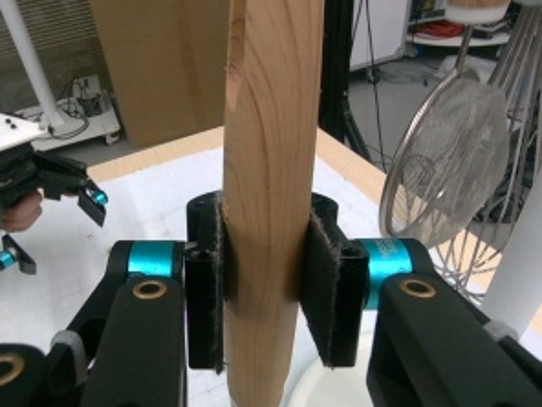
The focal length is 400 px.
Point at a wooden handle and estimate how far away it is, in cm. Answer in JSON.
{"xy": [275, 32], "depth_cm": 7.3}
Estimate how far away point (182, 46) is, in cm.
186.5
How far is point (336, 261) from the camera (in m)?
0.076
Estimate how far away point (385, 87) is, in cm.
231.5
